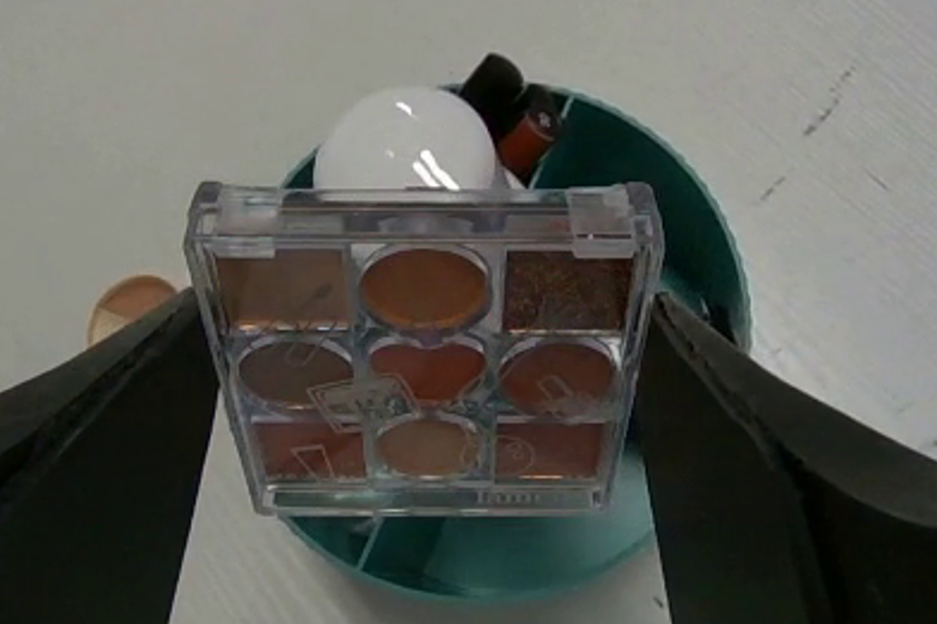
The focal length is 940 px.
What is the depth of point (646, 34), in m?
0.393
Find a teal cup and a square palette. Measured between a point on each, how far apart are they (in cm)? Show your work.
Teal cup: at (438, 558), depth ~ 29.2 cm
Square palette: at (429, 347), depth ~ 13.9 cm
Difference across the image ~ 8.8 cm
Depth difference = 29.2 - 13.9 = 15.3 cm
Distance = sqrt(difference across the image**2 + depth difference**2) = sqrt(8.8**2 + 15.3**2) = 17.7 cm
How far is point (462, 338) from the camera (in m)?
0.138
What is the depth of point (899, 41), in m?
0.372
